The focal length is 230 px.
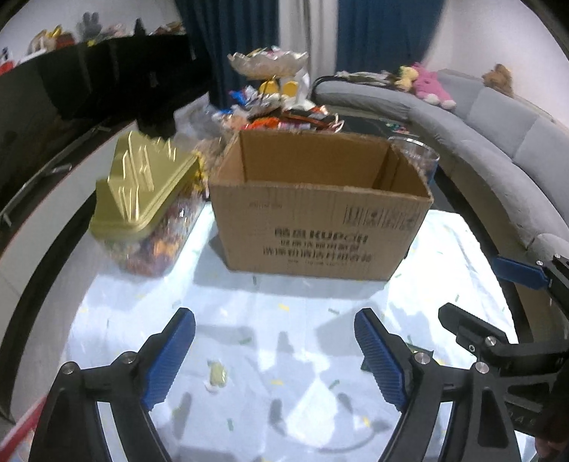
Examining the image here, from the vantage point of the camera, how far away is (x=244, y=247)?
0.279m

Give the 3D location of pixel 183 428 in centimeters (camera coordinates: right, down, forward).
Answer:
(-10.6, 20.7, 16.3)

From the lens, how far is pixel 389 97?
1.511 meters

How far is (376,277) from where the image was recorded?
300 mm

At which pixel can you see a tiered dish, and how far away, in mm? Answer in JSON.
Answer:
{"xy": [269, 66], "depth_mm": 429}

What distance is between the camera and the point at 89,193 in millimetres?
946

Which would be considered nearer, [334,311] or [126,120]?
[334,311]

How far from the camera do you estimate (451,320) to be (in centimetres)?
10.9

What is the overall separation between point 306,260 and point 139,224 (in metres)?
0.213

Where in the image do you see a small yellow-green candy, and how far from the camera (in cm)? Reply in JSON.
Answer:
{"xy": [217, 374], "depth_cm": 20.9}

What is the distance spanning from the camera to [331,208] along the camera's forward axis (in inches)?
8.76

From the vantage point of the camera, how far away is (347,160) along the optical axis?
1.096 ft

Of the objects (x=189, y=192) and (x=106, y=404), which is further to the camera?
(x=189, y=192)

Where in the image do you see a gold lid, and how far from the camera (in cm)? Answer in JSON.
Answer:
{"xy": [145, 188], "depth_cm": 27.0}

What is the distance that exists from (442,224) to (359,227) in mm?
287

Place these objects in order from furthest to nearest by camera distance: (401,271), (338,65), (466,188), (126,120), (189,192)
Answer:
(338,65) → (126,120) → (466,188) → (189,192) → (401,271)

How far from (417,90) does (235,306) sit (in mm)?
2477

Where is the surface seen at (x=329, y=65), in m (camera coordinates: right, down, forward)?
(0.497, -1.791, 2.018)

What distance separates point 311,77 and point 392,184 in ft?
7.785

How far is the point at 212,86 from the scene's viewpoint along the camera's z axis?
213.3 centimetres
